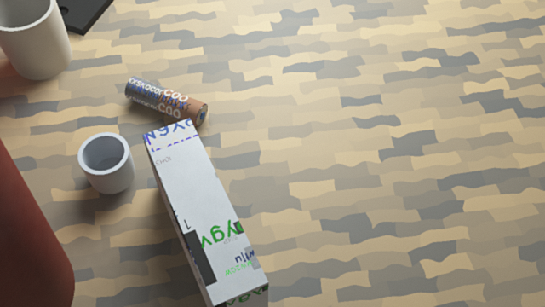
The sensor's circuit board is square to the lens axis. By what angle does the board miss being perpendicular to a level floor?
57°

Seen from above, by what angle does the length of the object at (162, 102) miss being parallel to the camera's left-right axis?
26°

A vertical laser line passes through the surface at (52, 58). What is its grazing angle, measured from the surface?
3°

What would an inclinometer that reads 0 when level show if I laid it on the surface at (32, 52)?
88°

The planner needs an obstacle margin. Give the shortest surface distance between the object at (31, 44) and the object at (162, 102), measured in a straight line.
7 cm

